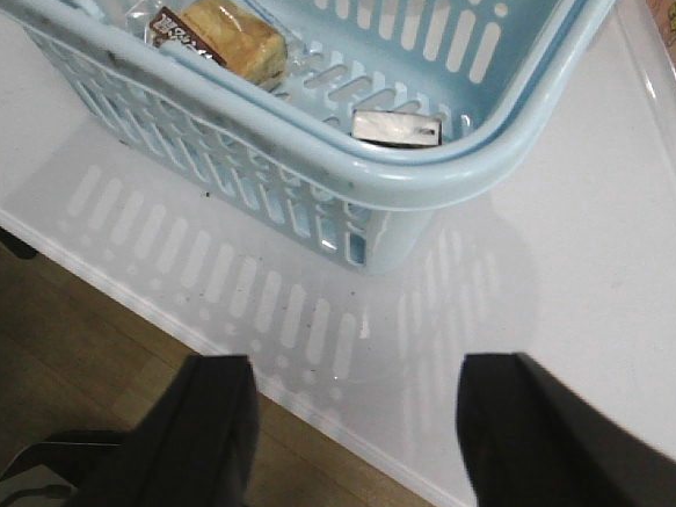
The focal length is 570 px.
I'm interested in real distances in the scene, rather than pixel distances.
The spot at pixel (368, 13) and the spot at pixel (219, 368) are 37.6 centimetres apart.
The spot at pixel (566, 485) and the spot at pixel (655, 374) are 33.3 centimetres apart.
The spot at pixel (390, 29) and the spot at pixel (218, 268) are 21.6 centimetres apart.
Looking at the spot at pixel (566, 485) and the spot at pixel (368, 13), the one further back is the spot at pixel (368, 13).
The difference in camera distance, the spot at pixel (659, 186) minus the spot at pixel (655, 374), is 5.5 centimetres.
The depth offset of the spot at pixel (390, 29) relative to the spot at pixel (219, 368) is 31.6 centimetres.
The estimated depth of the spot at pixel (218, 268) from the camera is 38.6 centimetres.
